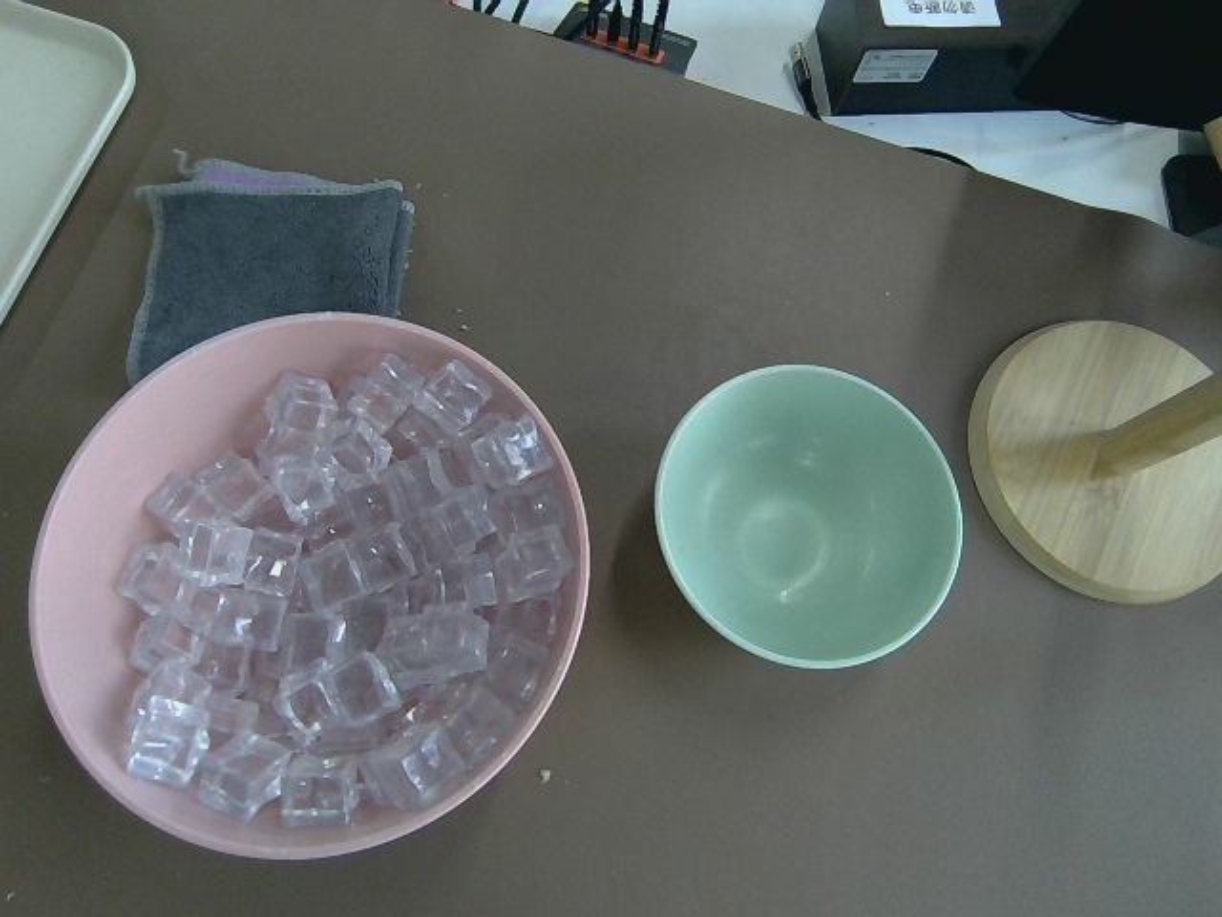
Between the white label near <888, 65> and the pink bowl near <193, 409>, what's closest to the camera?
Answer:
Going with the pink bowl.
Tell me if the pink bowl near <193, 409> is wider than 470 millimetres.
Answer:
No.
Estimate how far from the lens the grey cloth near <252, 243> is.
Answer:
452 millimetres.
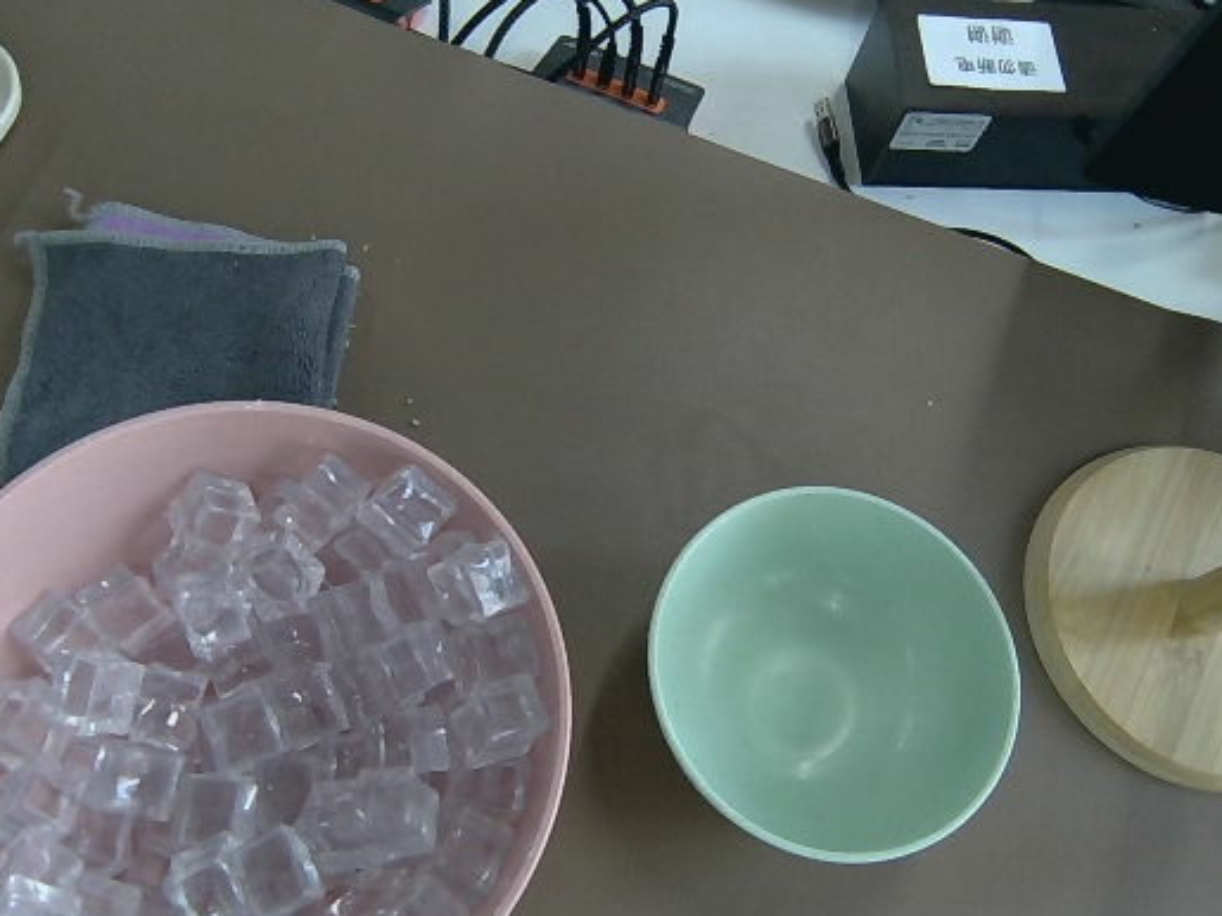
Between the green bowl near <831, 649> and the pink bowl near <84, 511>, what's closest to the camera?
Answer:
Going with the pink bowl.
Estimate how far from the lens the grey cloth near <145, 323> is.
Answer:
451 millimetres.
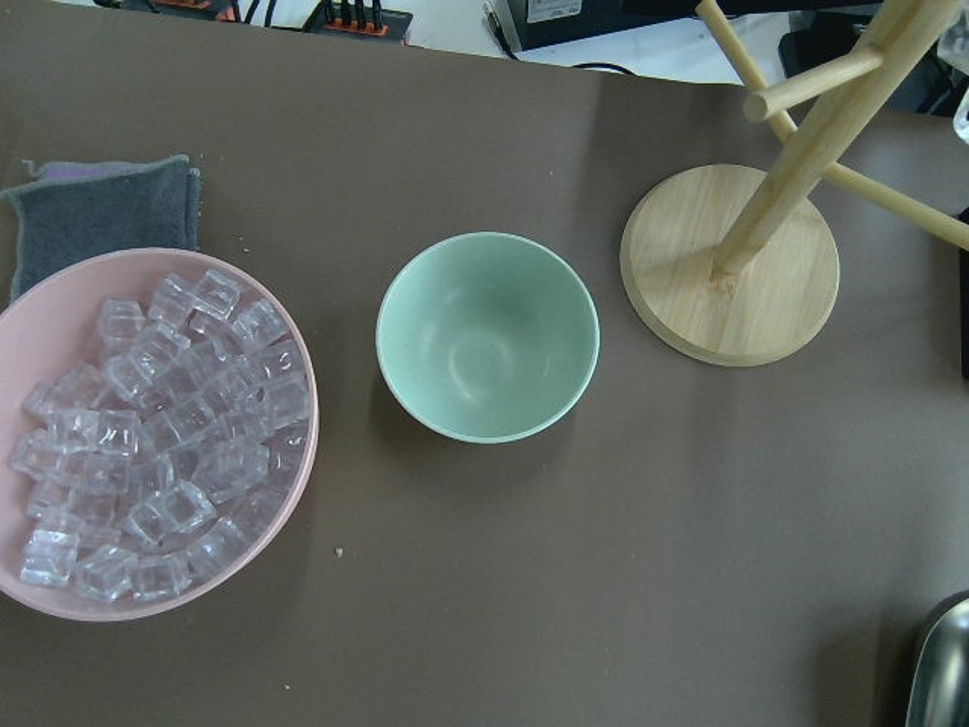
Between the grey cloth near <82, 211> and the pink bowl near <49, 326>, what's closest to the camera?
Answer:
Going with the pink bowl.
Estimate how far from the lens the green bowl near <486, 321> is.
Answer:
467 millimetres.
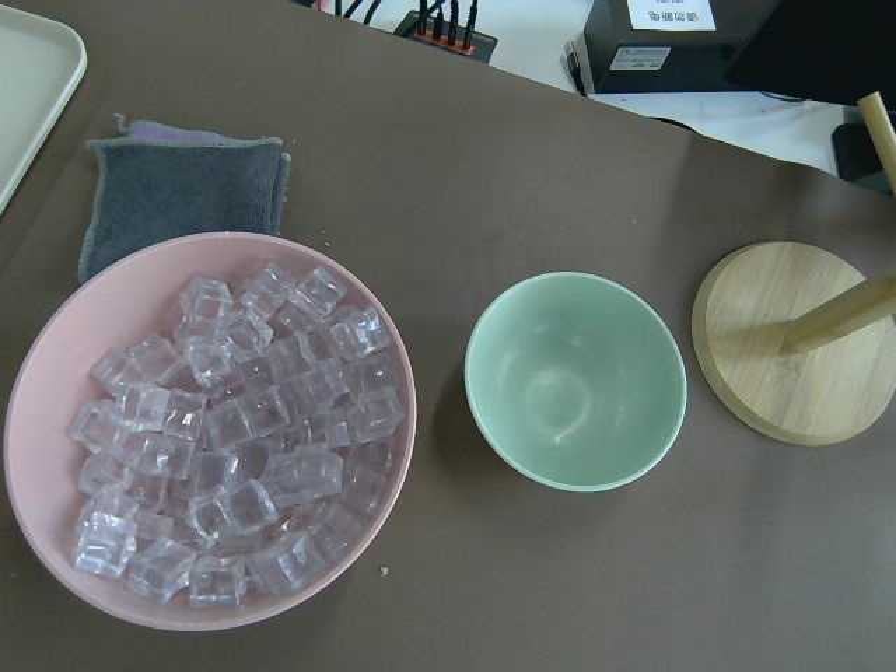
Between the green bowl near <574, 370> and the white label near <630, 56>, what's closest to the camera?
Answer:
Going with the green bowl.
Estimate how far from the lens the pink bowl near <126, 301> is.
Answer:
359 millimetres.
